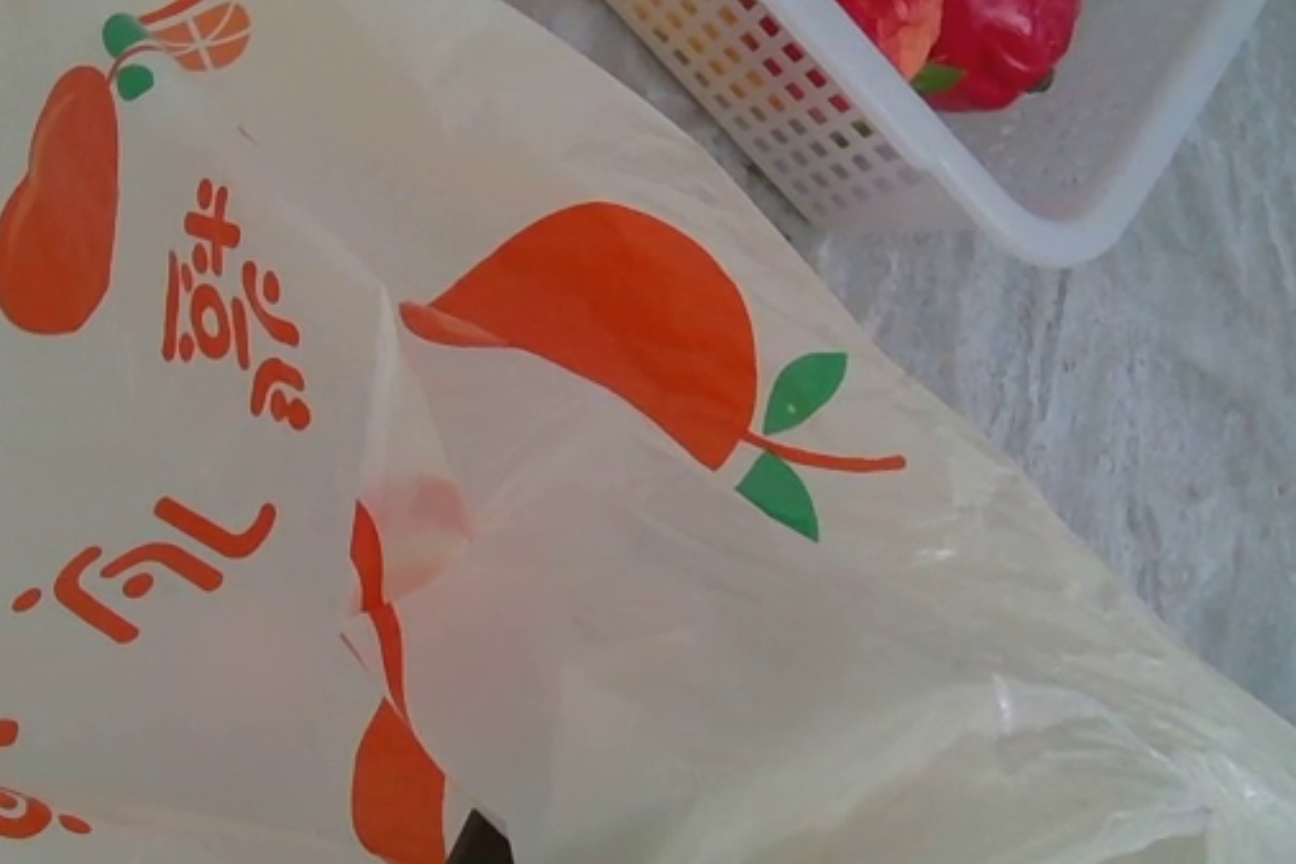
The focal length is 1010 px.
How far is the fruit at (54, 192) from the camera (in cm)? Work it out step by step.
Real size ≈ 5.7 cm
Edges: (54, 85), (54, 333)
Apparent size = 333 − 85 = 248 px
Depth = focal length × real size / apparent size = 1010 × 5.7 / 248 = 23.2 cm
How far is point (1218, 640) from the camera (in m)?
0.438
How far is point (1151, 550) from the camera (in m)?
0.431
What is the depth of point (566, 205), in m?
0.165
